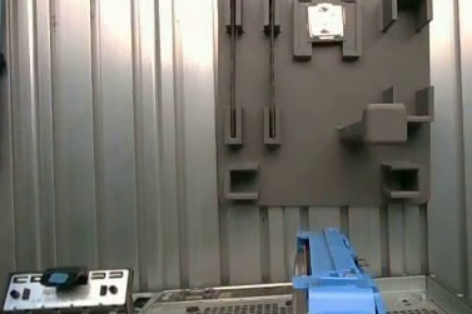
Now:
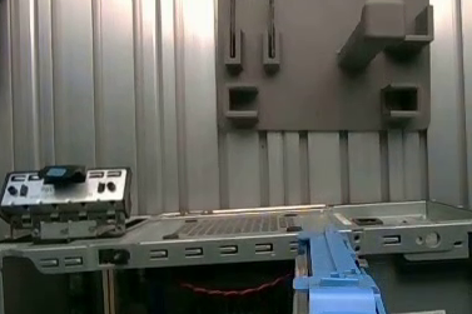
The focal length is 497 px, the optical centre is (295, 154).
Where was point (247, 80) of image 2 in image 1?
[248, 158]
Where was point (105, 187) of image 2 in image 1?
[107, 289]
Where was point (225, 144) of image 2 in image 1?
[226, 219]
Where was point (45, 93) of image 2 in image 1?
[46, 168]
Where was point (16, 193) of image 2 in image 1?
[19, 296]
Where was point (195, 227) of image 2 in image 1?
out of view
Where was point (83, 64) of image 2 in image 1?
[83, 139]
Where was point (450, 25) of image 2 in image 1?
[450, 98]
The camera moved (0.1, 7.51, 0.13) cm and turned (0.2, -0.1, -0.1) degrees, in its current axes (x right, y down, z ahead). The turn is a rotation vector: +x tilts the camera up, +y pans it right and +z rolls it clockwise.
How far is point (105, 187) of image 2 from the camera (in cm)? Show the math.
Match in image 1: (107, 289)
Lens distortion: small
Corrected for the turn = (107, 289) rotated by (-0.2, 0.1, 0.1) degrees = (108, 290)
Shift in y = 290 - 187 = 103 px
Pixels from centre = 290 - 154 = 136 px
Depth = (focal length × move down - pixels from centre × move ahead) / shift = (497 × 7.51 - 136 × 0.13) / 103 = (3732.47 - 17.68) / 103 = 3714.79 / 103 = 36.1 cm
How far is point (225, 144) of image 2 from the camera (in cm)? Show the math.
Match in image 1: (226, 219)
Lens distortion: small
Corrected for the turn = (226, 219) rotated by (-0.2, 0.1, 0.1) degrees = (227, 221)
Shift in y = 221 - 144 = 77 px
Pixels from centre = 221 - 154 = 67 px
Depth = (focal length × move down - pixels from centre × move ahead) / shift = (497 × 7.51 - 67 × 0.13) / 77 = (3732.47 - 8.71) / 77 = 3723.76 / 77 = 48.4 cm
